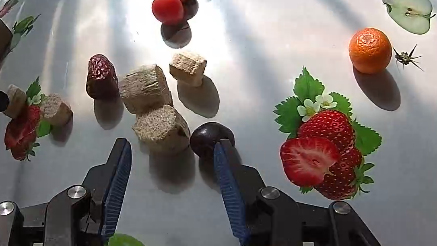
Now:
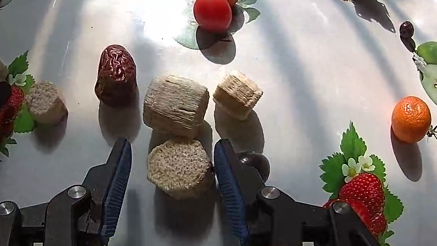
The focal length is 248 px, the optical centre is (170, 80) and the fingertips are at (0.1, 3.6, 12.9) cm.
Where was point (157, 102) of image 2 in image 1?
[128, 88]
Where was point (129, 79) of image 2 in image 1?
[106, 76]
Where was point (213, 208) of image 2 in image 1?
[192, 166]
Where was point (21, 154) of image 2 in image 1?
[43, 151]
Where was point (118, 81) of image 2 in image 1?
[98, 80]
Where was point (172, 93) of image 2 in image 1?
[136, 79]
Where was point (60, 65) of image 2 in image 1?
[63, 80]
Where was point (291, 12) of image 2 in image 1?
out of view
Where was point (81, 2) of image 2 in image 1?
[72, 28]
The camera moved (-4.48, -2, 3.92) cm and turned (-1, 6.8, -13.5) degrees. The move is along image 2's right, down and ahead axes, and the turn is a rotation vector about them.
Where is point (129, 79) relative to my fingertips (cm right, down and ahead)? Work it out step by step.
In image 1: (106, 76)
Lens distortion: small
Without the rotation = (106, 76) rotated by (1, -6.8, 13.5) degrees = (77, 53)
Parallax in x = 77 - 129 = -52 px
Pixels from centre = 77 - 170 = -93 px
Depth = (focal length · move right - pixels from centre · move ahead) / parallax = (248 · (-4.48) - (-93) · 3.92) / (-52) = (-1111.04 - (-364.56)) / (-52) = -746.48 / (-52) = 14.4 cm
Right of the camera = (x - centre x) · depth / focal length = (129 - 170) · 14.4 / 248 = -2.4 cm
Down from the camera = (y - centre y) · depth / focal length = (79 - 80) · 14.4 / 248 = -0.1 cm
From the fingertips = (right, down, depth) - fingertips = (-2.4, -0.1, 14.4) - (0.1, 3.6, 12.9) = (-2.5, -3.7, 1.5) cm
Is that point where the fingertips would close? no
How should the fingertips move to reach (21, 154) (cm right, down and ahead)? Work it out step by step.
In image 1: (43, 151)
Lens distortion: too large to triangulate
Depth by eye ≈ 13.8 cm
Right of the camera ≈ -10.0 cm
Down from the camera ≈ 4.9 cm
From the fingertips = (right, down, depth) - fingertips = (-10.0, 4.9, 13.8) - (0.1, 3.6, 12.9) = (-10.1, 1.3, 0.9) cm
Is that point where the fingertips would close? no
